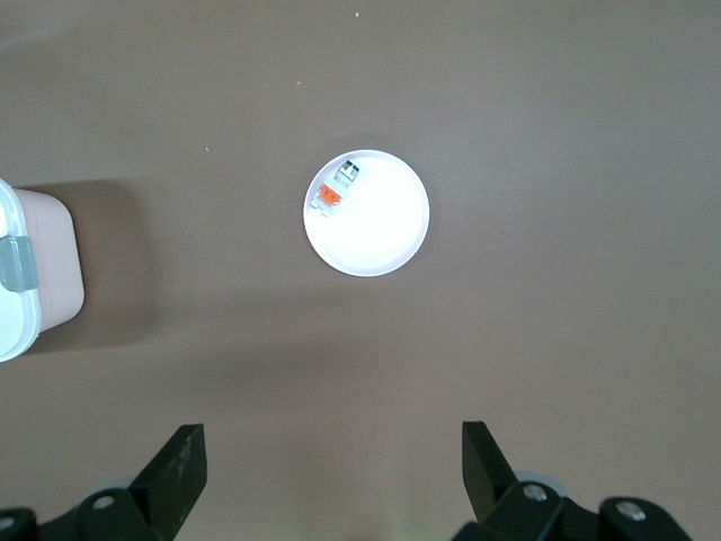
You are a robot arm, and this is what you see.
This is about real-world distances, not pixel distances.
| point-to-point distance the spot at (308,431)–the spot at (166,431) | 23.0 cm. |
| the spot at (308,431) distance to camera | 69.6 cm. |
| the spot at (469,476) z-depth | 13.9 cm. |
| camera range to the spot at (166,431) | 69.9 cm. |
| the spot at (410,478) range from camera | 70.2 cm. |
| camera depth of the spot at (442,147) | 64.6 cm. |
